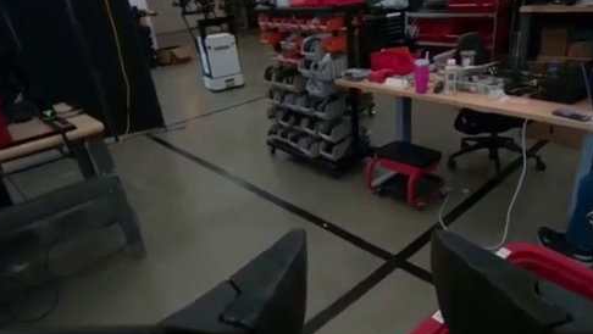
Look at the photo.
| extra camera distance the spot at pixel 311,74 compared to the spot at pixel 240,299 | 2.78 meters |
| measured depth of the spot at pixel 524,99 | 1.90 meters |
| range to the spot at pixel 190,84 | 6.27 meters |
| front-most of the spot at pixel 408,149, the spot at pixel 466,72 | the spot at pixel 466,72 |
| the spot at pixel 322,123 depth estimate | 3.01 meters |
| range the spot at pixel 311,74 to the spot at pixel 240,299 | 2.86 meters |
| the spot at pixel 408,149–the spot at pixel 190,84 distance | 4.50 meters |
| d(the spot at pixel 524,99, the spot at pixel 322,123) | 1.46 meters |
